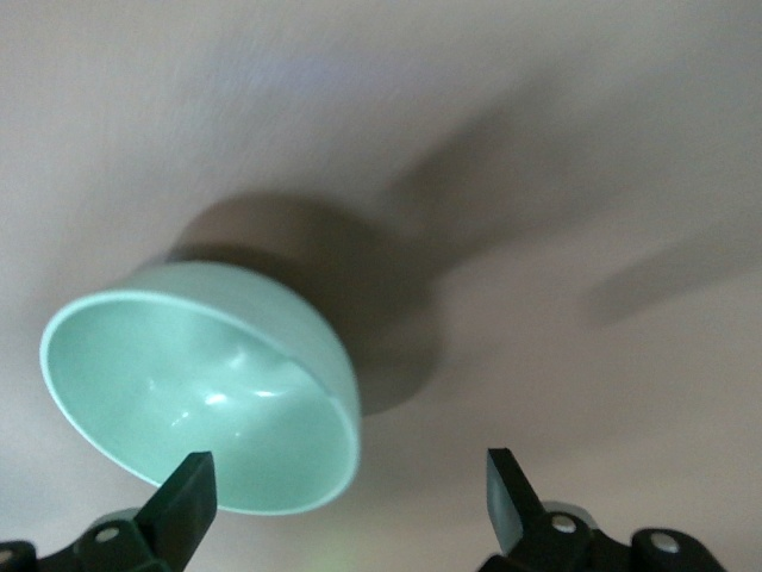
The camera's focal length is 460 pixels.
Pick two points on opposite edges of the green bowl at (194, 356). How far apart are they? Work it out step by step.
Physical size ≈ 12.3 cm
Opposite edges: (50, 322), (358, 433)
Apparent size = √((358 - 50)² + (433 - 322)²) = 327 px
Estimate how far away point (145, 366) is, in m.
0.230
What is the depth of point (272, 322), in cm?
17.1
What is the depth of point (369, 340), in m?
0.226
